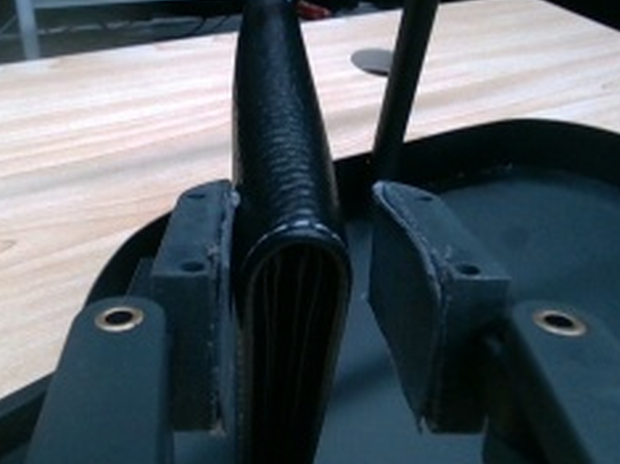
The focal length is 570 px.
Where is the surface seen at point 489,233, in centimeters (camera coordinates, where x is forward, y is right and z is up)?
(27.7, 8.2, 0.0)

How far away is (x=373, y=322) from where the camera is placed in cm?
22.5

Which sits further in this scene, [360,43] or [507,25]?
[507,25]

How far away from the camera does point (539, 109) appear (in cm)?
39.0

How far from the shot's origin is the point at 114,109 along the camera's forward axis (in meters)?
0.32

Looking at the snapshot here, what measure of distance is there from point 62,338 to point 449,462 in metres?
0.14

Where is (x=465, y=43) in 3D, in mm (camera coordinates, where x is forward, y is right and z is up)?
(463, 123, 151)

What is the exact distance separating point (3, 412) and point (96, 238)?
186 mm

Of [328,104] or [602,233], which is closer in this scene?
[602,233]

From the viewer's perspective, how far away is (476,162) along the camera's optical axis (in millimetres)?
305

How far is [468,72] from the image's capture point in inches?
16.62

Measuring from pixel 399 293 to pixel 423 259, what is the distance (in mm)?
11

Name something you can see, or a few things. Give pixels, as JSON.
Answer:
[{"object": "black leather wallet", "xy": [286, 159]}]

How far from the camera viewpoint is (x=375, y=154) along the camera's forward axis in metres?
0.25

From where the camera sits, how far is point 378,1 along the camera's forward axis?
2.22m

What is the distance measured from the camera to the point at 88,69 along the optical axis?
0.35 meters

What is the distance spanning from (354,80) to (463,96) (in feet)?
0.24

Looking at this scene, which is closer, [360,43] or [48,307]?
[48,307]
